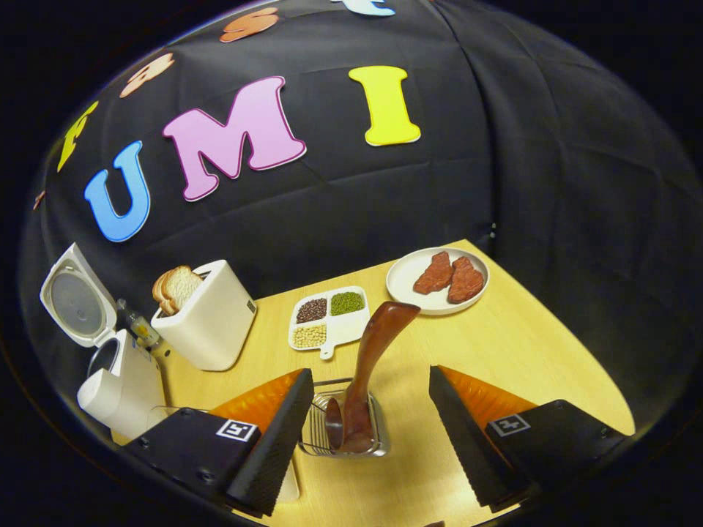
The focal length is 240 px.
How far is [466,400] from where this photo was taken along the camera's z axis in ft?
0.284

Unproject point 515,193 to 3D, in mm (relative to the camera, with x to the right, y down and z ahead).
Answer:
(501, -251, 565)

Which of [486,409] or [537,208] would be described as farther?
[537,208]

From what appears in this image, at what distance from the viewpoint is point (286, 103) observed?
0.432 m

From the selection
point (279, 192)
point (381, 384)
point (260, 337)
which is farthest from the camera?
point (279, 192)

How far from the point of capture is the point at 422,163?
55.7cm

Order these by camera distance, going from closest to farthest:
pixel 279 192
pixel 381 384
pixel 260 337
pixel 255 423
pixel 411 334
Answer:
pixel 255 423
pixel 381 384
pixel 411 334
pixel 260 337
pixel 279 192

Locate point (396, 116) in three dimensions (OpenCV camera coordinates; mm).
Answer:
(107, -431, 483)

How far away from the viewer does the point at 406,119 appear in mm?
490

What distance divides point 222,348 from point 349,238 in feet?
1.438

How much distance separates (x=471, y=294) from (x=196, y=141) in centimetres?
74.6

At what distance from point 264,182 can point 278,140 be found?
0.125 metres

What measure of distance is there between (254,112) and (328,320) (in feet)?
1.901

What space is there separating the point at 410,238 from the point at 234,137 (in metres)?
0.582

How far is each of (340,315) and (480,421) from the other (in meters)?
0.361

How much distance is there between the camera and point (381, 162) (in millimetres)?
544

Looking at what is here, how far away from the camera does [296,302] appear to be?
1.678 feet

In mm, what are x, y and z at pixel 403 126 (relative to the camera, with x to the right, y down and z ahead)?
(127, -404, 499)

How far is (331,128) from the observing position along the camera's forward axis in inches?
19.07

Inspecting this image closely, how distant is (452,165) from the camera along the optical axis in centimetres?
56.8

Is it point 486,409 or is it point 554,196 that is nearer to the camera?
point 486,409

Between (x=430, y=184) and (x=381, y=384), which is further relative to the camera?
(x=430, y=184)

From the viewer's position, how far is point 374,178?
562mm
